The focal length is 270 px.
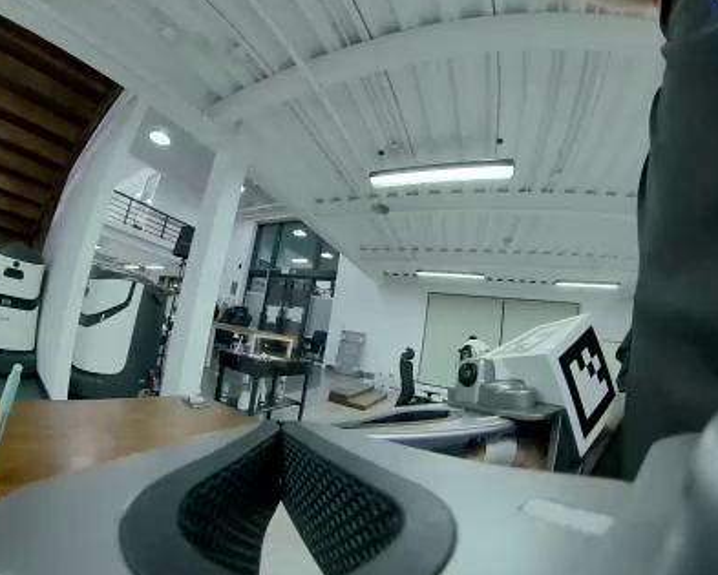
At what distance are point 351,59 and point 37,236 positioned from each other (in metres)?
3.446

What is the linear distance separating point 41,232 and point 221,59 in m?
2.652

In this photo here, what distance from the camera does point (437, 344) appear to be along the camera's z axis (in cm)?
614.9

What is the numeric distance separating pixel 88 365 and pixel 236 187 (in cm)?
191.8

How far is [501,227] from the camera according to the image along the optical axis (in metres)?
3.728

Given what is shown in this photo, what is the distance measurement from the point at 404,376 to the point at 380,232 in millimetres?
2183

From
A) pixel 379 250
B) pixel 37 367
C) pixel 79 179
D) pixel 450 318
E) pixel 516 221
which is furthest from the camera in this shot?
pixel 450 318

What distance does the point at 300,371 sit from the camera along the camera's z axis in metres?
2.828

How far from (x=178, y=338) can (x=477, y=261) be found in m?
4.553

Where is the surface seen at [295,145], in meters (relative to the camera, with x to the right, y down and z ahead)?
(-0.563, -1.399, 2.462)

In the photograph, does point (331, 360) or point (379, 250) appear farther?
point (331, 360)

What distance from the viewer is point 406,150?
241.6 cm

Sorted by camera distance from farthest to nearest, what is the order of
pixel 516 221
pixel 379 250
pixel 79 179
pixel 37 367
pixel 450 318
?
pixel 450 318
pixel 379 250
pixel 516 221
pixel 79 179
pixel 37 367

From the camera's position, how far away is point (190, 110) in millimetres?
1598

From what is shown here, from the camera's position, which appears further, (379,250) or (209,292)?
(379,250)

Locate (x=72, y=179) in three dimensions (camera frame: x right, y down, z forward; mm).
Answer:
(-2867, -1188, 1733)

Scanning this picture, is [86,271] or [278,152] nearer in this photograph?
[86,271]

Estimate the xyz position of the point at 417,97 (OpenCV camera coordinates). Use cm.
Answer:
(48.5, -134.5, 181.4)

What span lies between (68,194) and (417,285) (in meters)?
6.238

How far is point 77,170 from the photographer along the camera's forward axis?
1706 millimetres

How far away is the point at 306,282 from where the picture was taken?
6.496 m

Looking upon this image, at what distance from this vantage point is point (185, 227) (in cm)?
254.7

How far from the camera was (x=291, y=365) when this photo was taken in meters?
2.647
